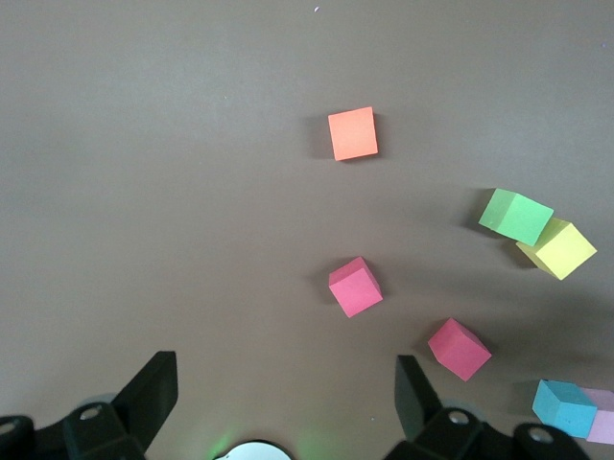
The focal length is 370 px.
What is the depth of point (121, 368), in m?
0.682
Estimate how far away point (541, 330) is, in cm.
62.1
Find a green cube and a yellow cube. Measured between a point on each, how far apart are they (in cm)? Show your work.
Green cube: at (512, 215), depth ≈ 52.0 cm
Yellow cube: at (561, 249), depth ≈ 52.6 cm
Difference in the image plane ≈ 8.9 cm
Depth difference = 52.6 − 52.0 = 0.6 cm
Straight-line distance = √(difference in the image plane² + depth difference²) = √(8.9² + 0.6²) = 8.9 cm
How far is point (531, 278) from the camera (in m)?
0.601
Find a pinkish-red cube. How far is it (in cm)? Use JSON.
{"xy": [459, 350], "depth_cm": 57.3}
